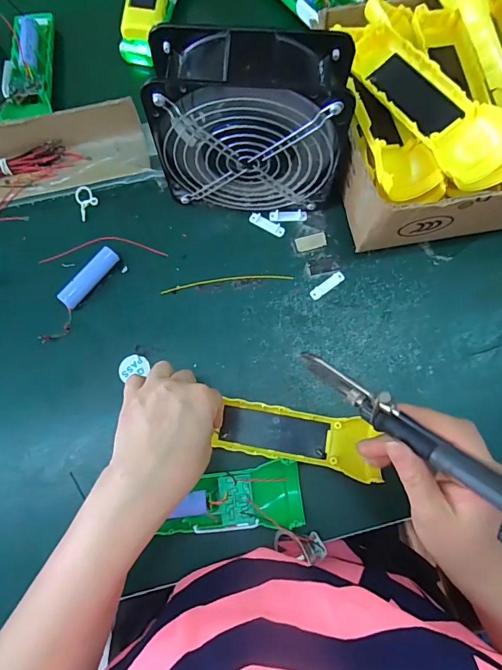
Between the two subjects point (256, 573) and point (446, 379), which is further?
point (446, 379)

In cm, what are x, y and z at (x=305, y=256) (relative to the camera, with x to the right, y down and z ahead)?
(5.4, -7.7, 41.2)

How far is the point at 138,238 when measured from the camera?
416 millimetres

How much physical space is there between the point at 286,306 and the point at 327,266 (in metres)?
0.058

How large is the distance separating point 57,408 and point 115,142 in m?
0.275

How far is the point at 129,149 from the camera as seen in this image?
1.433ft

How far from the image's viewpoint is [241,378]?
15.07 inches

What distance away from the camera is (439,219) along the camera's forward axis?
36.3 cm

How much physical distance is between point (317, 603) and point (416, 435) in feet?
0.375

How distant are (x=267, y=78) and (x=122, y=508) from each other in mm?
290

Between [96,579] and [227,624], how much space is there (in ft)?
0.256

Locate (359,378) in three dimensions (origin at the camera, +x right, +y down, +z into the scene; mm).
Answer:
(99, 40, 382)

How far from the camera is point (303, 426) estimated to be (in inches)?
14.11

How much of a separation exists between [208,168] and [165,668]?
1.134 ft

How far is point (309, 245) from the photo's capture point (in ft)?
1.359

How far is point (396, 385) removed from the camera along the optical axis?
38.1 cm

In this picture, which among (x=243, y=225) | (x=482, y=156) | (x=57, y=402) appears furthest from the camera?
(x=243, y=225)

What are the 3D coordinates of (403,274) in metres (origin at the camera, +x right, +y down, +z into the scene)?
(0.148, -0.058, 0.407)

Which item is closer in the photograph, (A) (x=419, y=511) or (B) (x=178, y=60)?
(A) (x=419, y=511)

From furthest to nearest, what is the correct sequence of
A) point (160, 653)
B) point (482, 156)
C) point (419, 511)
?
1. point (482, 156)
2. point (419, 511)
3. point (160, 653)

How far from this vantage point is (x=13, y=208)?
42.8 cm

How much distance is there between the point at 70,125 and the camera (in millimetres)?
430
